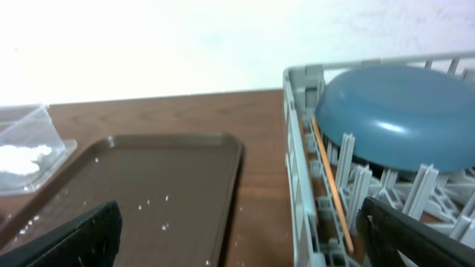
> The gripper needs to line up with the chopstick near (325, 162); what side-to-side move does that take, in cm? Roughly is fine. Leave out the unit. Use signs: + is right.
12
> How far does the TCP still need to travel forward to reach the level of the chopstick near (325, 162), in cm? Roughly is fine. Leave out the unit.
21
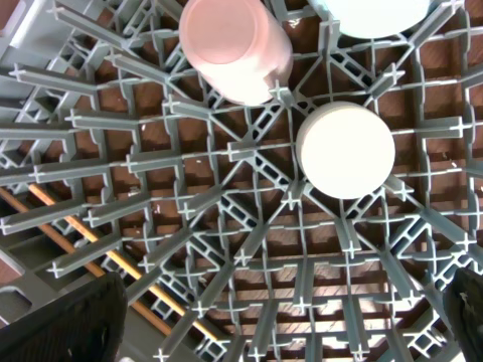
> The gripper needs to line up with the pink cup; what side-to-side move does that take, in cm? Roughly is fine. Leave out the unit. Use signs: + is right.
-3
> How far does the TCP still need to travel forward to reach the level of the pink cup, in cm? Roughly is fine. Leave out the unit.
14
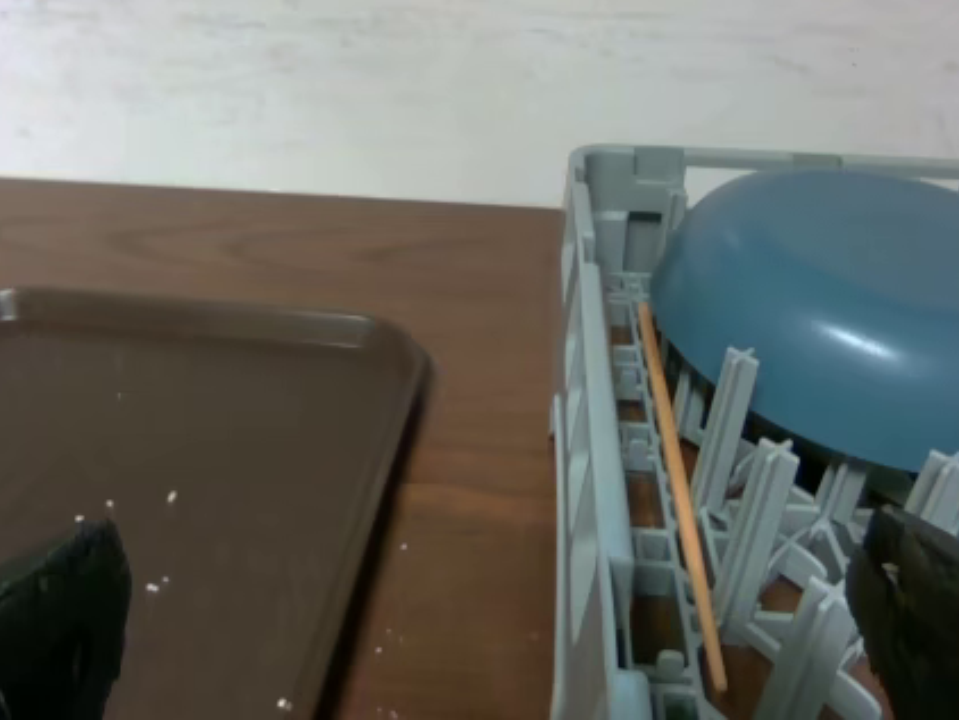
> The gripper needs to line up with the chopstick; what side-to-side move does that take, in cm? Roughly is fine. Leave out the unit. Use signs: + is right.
8
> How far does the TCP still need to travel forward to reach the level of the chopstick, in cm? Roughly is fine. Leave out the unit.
15
